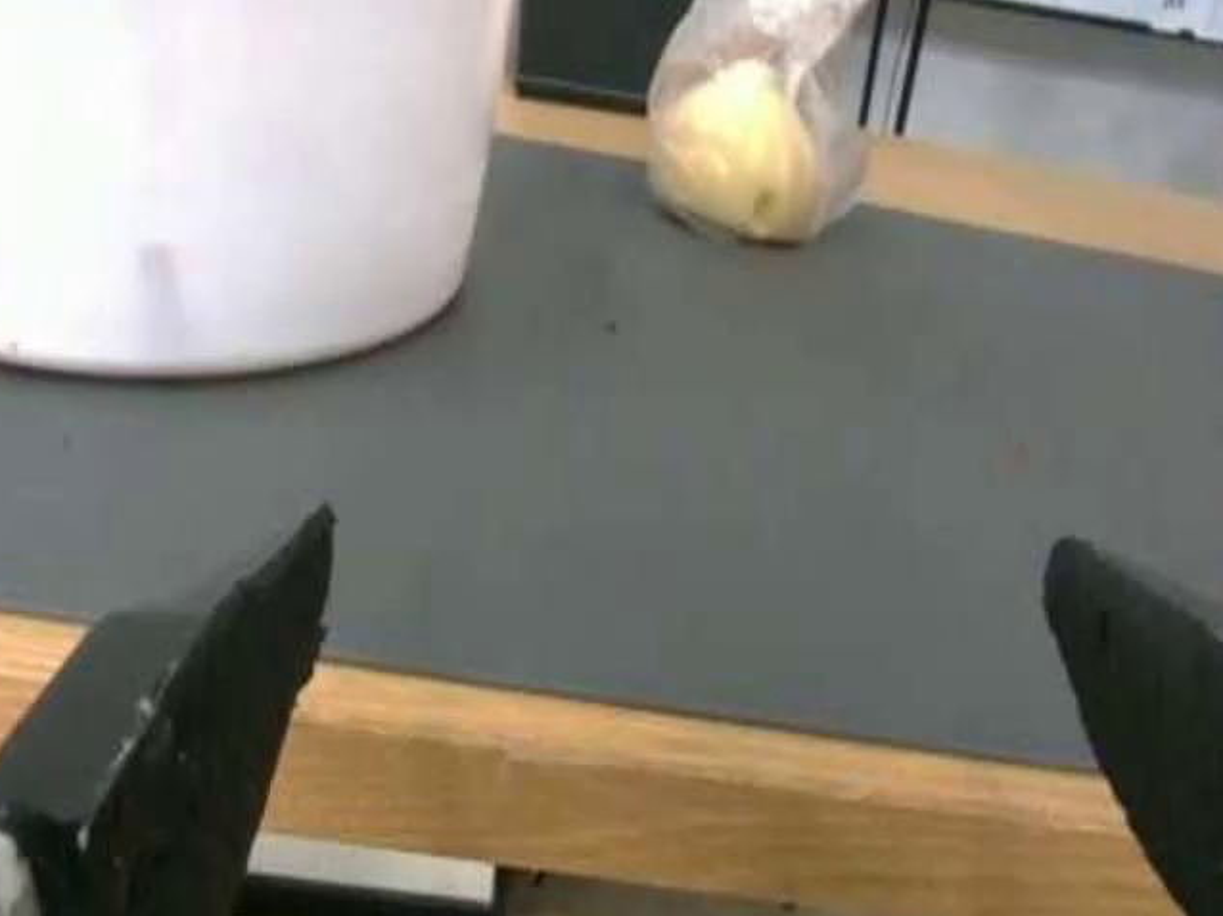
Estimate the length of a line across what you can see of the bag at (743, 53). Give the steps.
Real span ≈ 8.3 cm
Edges: (667, 49), (848, 60)
Apparent span = √((848 − 667)² + (60 − 49)²) = 181 px
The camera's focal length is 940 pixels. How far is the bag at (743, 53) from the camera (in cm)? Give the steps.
Depth = focal length × real span ÷ apparent span = 940 × 8.3 ÷ 181 = 43.1 cm
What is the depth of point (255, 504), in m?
0.23
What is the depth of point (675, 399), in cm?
30.3
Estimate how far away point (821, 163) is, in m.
0.43
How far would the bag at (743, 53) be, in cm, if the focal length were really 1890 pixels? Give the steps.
Depth = focal length × real span ÷ apparent span = 1890 × 8.3 ÷ 181 = 86.7 cm
